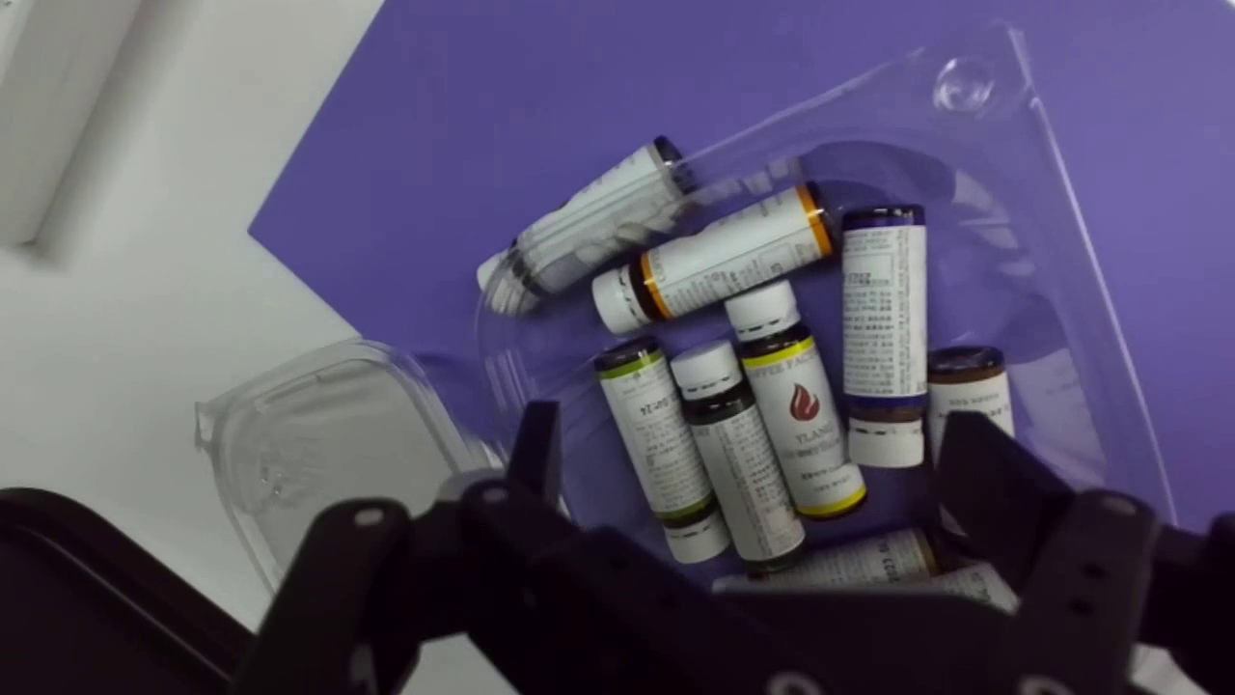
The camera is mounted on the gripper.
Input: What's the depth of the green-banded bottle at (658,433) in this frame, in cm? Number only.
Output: 23.7
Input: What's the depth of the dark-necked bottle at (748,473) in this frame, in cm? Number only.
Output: 23.2
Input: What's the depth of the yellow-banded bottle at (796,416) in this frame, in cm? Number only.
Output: 22.4
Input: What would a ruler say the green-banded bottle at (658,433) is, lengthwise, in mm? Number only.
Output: 81
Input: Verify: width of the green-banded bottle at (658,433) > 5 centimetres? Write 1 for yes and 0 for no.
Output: 0
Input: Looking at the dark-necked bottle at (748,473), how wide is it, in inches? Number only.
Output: 0.9
